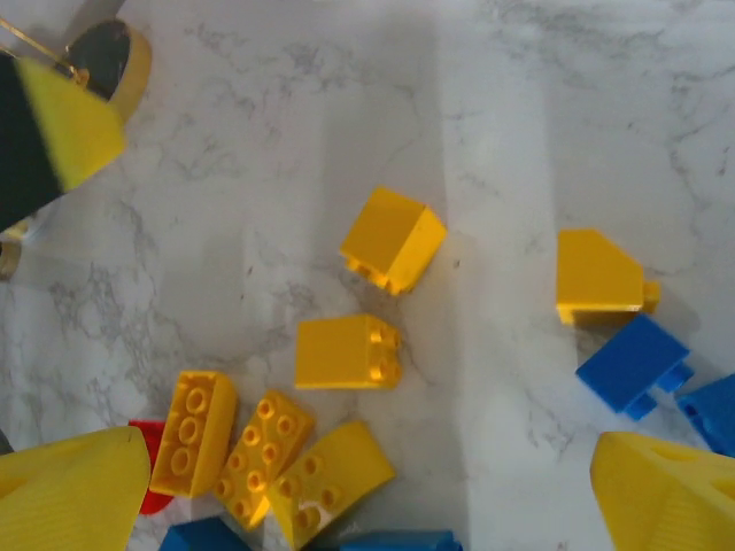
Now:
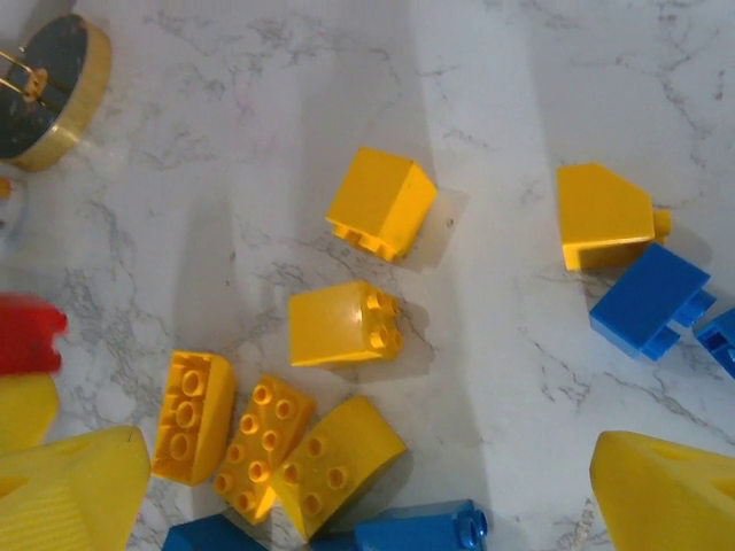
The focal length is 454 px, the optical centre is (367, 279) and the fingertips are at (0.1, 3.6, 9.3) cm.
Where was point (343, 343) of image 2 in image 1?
[345, 371]
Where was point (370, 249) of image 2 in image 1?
[378, 284]
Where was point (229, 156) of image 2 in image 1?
[253, 174]
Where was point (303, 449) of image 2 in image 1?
[299, 466]
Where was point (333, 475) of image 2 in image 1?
[325, 495]
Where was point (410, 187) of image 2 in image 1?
[421, 229]
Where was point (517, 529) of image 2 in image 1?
out of view
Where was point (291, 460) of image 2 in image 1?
[287, 476]
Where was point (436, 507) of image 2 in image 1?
[418, 535]
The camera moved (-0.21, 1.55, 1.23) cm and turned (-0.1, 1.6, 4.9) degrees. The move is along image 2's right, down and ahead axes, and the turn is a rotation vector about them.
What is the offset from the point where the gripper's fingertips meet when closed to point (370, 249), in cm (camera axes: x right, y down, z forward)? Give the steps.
Same point in image 1: (378, 284)
Lens distortion: small
Corrected for the turn = (378, 284) rotated by (0.1, -1.6, -4.9) degrees = (366, 283)
Disparity in y = 283 - 249 = 34 px
Pixels from centre = 283 - 279 = 4 px
Depth = (focal length * move down - pixels from centre * move ahead) / disparity = (454 * 1.55 - 4 * 1.23) / 34 = (703.7 - 4.92) / 34 = 698.78 / 34 = 20.6 cm
Right of the camera = (x - centre x) * depth / focal length = (370 - 367) * 20.6 / 454 = 0.1 cm
Down from the camera = (y - centre y) * depth / focal length = (249 - 279) * 20.6 / 454 = -1.4 cm
From the fingertips = (right, down, depth) - fingertips = (0.1, -1.4, 20.6) - (0.1, 3.6, 9.3) = (0.0, -5.0, 11.3) cm
Would the fingertips close on that exact spot? no
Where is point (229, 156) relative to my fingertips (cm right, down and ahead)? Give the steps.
Same point in image 1: (253, 174)
Lens distortion: small
Corrected for the turn = (253, 174) rotated by (0.1, -1.6, -4.9) degrees = (231, 183)
Disparity in y = 183 - 156 = 27 px
Pixels from centre = 183 - 279 = -96 px
Depth = (focal length * move down - pixels from centre * move ahead) / disparity = (454 * 1.55 - (-96) * 1.23) / 27 = (703.7 - (-118.08)) / 27 = 821.78 / 27 = 30.4 cm
Right of the camera = (x - centre x) * depth / focal length = (229 - 367) * 30.4 / 454 = -9.2 cm
Down from the camera = (y - centre y) * depth / focal length = (156 - 279) * 30.4 / 454 = -8.2 cm
From the fingertips = (right, down, depth) - fingertips = (-9.2, -8.2, 30.4) - (0.1, 3.6, 9.3) = (-9.3, -11.8, 21.1) cm
Would the fingertips close on that exact spot? no
